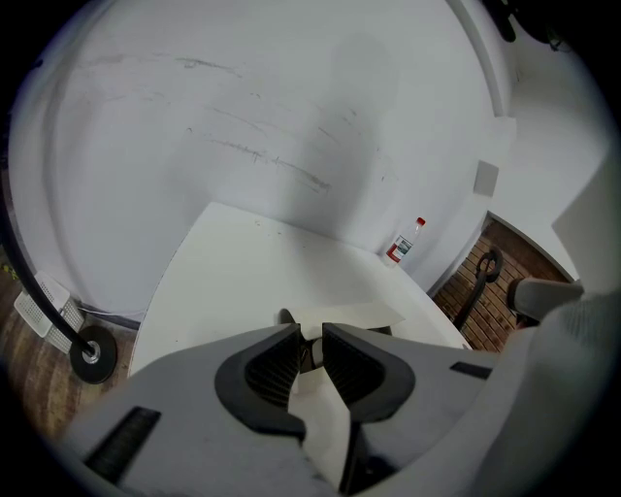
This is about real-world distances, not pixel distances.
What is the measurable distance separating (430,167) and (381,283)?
540mm

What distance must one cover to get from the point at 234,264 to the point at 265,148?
0.269 m

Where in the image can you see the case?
[361,315]

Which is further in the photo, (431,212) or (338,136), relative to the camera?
(431,212)

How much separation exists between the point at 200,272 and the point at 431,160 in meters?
0.804

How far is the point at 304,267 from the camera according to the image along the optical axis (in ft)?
0.923

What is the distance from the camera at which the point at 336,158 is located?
356 mm

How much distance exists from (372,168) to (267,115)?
0.328 metres

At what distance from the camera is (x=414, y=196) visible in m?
0.532

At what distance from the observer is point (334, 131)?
312 mm

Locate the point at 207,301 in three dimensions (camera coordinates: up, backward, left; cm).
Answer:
(-6.0, -13.7, 11.5)

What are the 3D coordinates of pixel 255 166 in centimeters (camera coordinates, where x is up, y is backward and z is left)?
(19.1, -30.6, 13.0)

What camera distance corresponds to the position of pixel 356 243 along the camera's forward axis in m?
0.556

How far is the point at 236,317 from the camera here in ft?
0.463

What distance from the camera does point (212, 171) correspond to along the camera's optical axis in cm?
27.5

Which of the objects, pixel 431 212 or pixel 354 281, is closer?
pixel 354 281

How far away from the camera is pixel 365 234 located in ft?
1.799

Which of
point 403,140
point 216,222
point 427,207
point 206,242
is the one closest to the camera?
point 206,242
